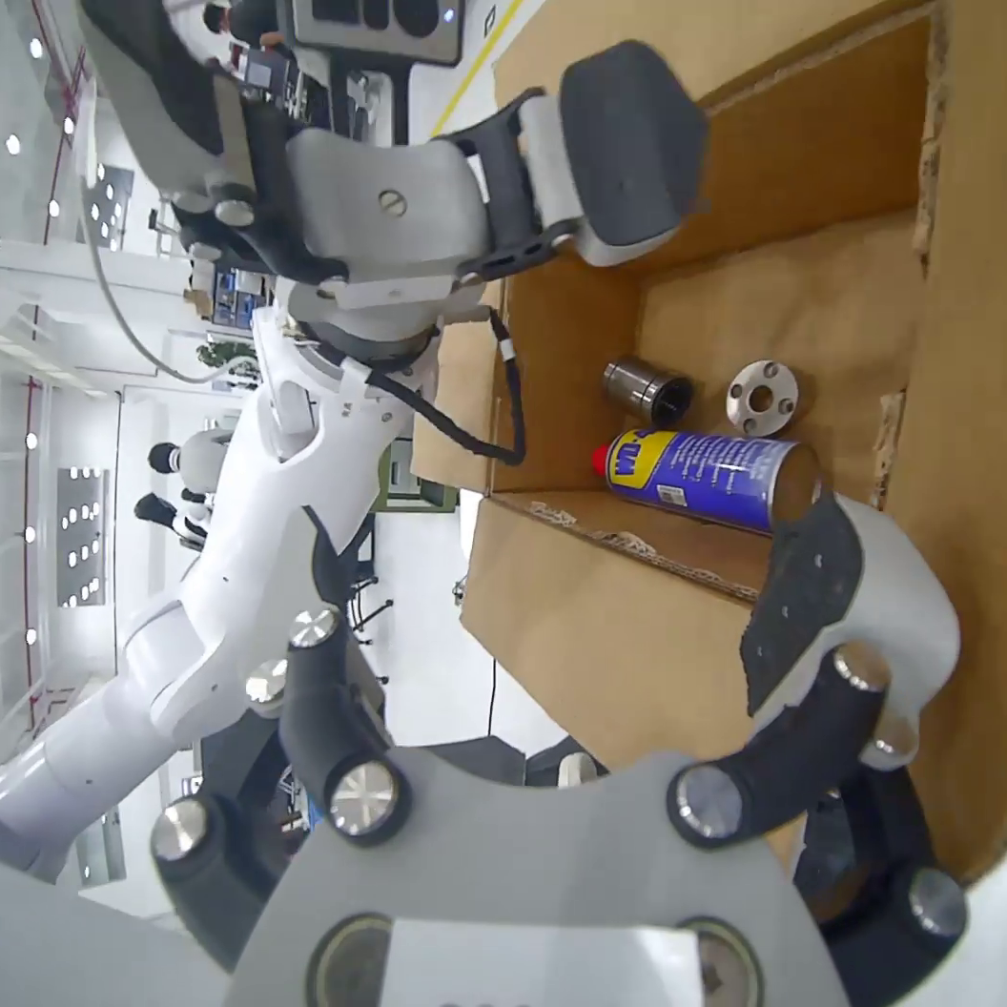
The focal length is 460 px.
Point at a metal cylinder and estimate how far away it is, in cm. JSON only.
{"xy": [661, 397], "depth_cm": 40.9}
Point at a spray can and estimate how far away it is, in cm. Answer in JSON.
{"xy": [753, 483], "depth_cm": 29.7}
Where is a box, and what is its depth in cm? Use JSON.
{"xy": [881, 131], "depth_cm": 20.6}
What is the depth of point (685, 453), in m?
0.345
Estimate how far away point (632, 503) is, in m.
0.416
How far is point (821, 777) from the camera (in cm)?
6.0
